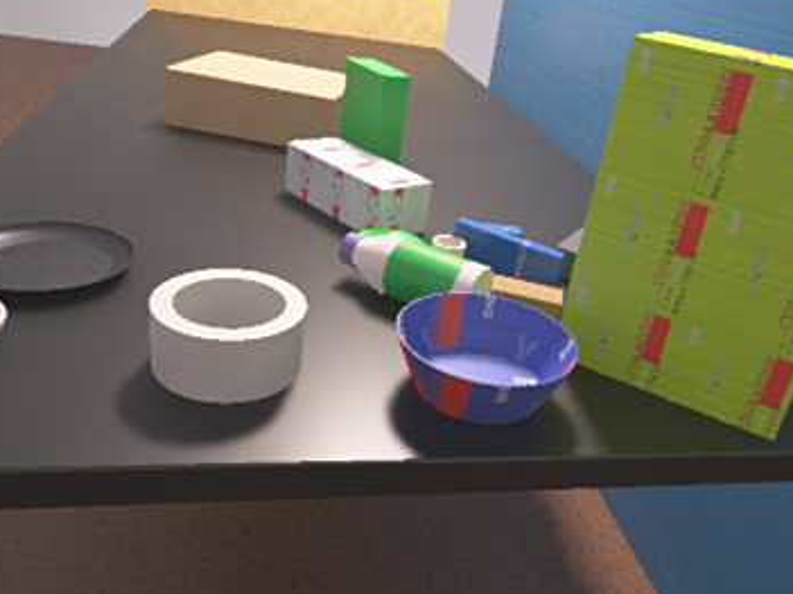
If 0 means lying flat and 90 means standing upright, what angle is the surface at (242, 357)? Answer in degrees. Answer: 90
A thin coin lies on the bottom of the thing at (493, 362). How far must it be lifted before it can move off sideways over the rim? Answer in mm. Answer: 40
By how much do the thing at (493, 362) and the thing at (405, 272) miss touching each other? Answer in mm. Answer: 11
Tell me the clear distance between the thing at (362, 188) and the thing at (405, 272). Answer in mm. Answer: 76
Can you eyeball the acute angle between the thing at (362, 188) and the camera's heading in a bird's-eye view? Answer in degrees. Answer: 45
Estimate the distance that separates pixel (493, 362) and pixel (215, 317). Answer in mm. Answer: 213
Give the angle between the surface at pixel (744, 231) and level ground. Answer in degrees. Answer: 90
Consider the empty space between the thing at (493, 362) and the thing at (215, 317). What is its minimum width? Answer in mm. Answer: 64
